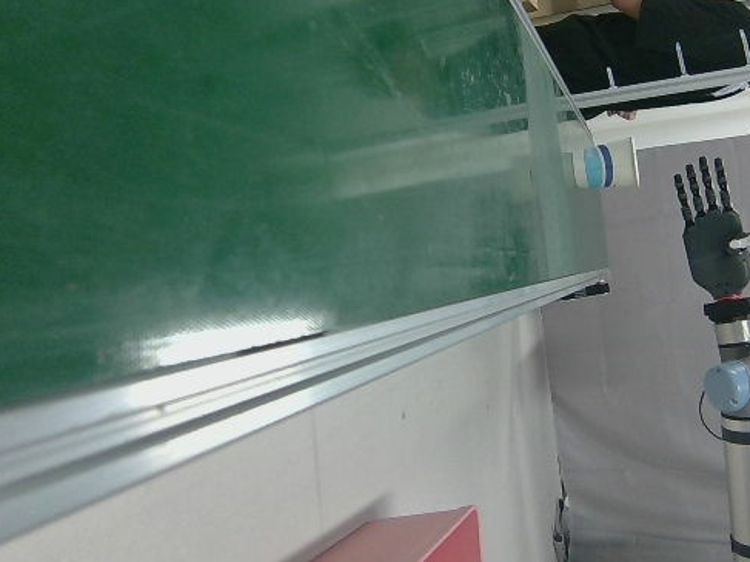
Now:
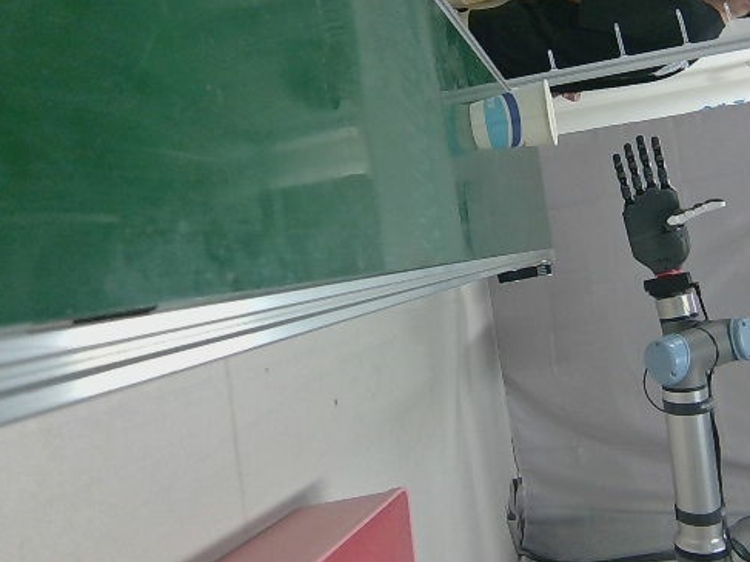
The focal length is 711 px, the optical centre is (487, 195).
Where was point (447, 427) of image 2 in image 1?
[501, 443]
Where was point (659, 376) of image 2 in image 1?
[719, 403]
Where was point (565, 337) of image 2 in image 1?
[617, 358]
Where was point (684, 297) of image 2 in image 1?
[744, 323]
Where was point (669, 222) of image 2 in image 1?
[731, 246]
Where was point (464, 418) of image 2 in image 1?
[516, 435]
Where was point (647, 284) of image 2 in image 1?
[707, 308]
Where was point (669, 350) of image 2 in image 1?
[730, 376]
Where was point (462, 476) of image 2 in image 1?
[514, 494]
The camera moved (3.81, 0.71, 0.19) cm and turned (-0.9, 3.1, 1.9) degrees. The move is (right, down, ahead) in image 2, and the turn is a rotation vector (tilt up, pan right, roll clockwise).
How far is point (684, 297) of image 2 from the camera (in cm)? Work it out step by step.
Same point in image 1: (744, 323)
Lens distortion: small
Without the rotation = (744, 323) rotated by (0.9, -3.1, -1.9) degrees = (705, 302)
Disparity in x = 705 - 684 = 21 px
Pixels from centre = 705 - 487 = 218 px
Depth = (focal length * move right - pixels from centre * move ahead) / disparity = (711 * 3.81 - 218 * 0.19) / 21 = (2708.91 - 41.42) / 21 = 2667.49 / 21 = 127.0 cm
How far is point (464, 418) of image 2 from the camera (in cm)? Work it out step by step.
Same point in image 1: (516, 435)
Lens distortion: small
Without the rotation = (516, 435) rotated by (0.9, -3.1, -1.9) degrees = (485, 422)
Disparity in x = 485 - 464 = 21 px
Pixels from centre = 485 - 487 = -2 px
Depth = (focal length * move right - pixels from centre * move ahead) / disparity = (711 * 3.81 - (-2) * 0.19) / 21 = (2708.91 - (-0.38)) / 21 = 2709.29 / 21 = 129.0 cm
